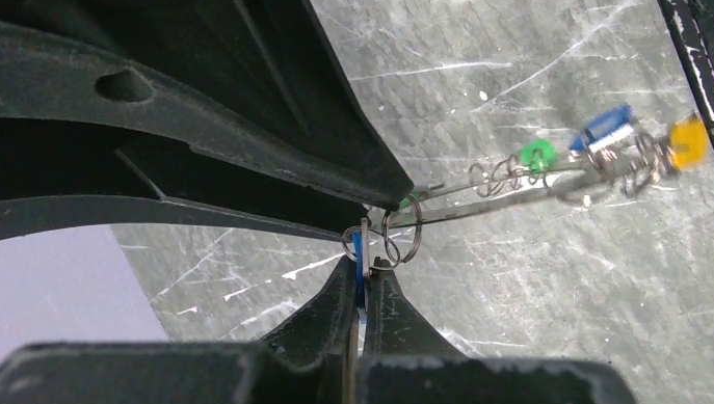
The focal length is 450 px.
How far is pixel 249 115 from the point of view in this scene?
0.109 m

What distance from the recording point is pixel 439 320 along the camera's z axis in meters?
0.444

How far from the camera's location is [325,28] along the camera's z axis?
421 millimetres

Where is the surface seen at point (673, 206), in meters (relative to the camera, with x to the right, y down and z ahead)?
(0.237, 0.003, 0.318)

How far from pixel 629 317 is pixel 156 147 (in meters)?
0.377

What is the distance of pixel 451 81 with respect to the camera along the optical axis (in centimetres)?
37.7

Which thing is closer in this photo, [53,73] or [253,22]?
[53,73]

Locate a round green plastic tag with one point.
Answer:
(537, 155)

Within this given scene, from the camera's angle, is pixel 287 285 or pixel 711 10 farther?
pixel 287 285

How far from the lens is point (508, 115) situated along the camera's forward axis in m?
0.361

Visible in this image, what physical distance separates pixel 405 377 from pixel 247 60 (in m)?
0.103

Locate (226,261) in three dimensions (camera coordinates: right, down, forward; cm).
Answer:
(-16.4, 7.5, 57.6)

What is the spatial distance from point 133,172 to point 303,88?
0.050 meters

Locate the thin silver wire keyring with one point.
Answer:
(509,185)

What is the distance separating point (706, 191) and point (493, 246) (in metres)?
0.166

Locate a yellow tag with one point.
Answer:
[688, 141]

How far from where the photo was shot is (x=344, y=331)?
86 millimetres

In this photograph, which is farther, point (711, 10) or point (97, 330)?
point (97, 330)

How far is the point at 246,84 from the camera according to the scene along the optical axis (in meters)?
0.114

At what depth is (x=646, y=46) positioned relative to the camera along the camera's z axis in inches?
11.90
